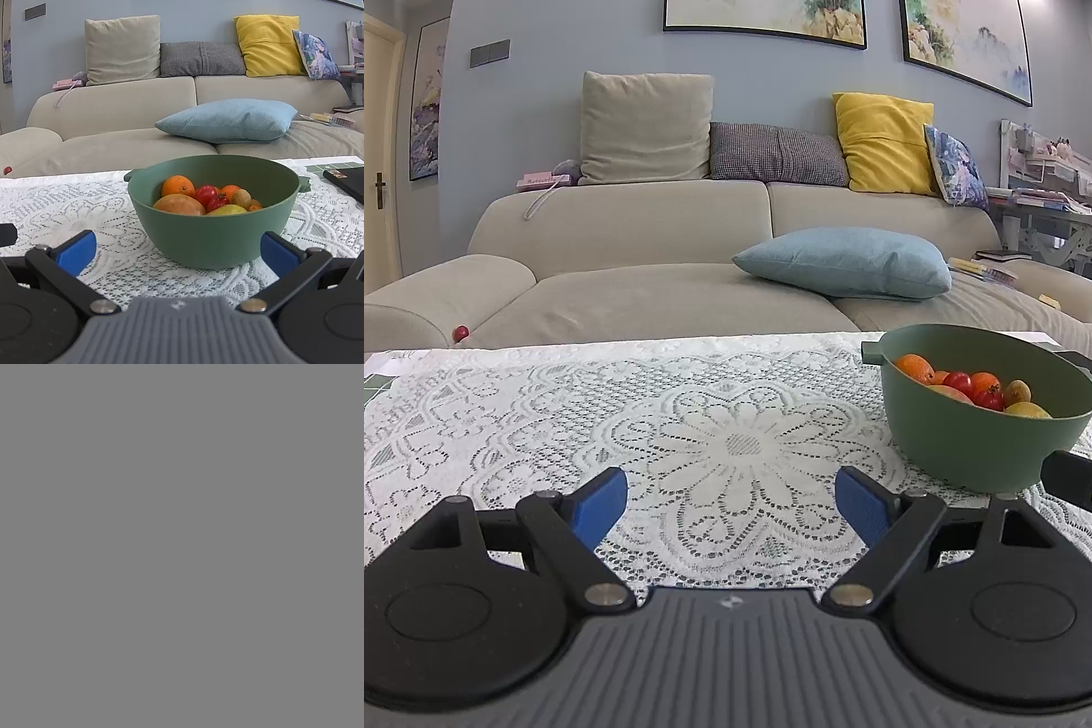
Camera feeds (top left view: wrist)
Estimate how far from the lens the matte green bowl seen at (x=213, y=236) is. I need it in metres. 0.214
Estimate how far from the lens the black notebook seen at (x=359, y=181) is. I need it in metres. 0.410
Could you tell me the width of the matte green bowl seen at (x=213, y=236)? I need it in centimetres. 15.5
